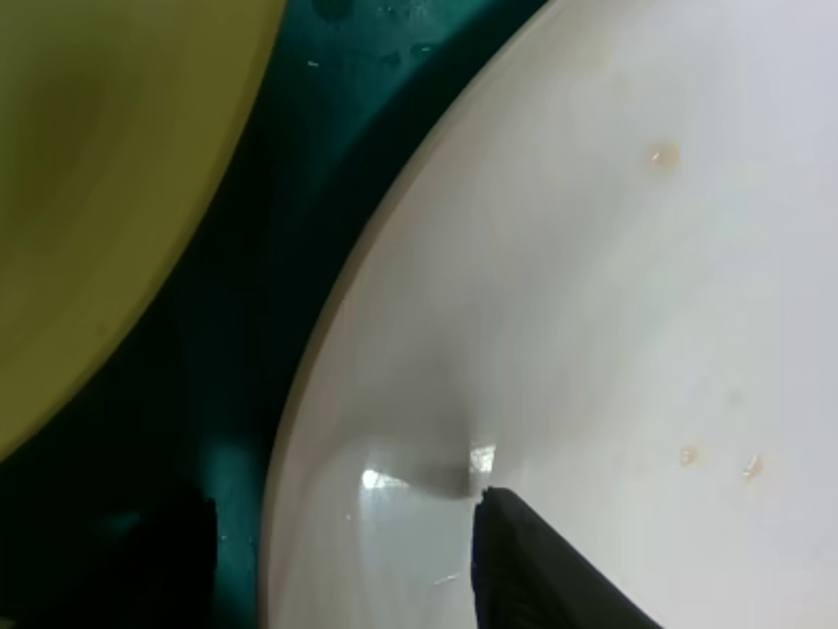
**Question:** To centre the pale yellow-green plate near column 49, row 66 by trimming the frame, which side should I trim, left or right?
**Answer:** Right

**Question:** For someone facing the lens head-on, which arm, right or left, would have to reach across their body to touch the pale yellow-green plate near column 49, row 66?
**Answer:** Left

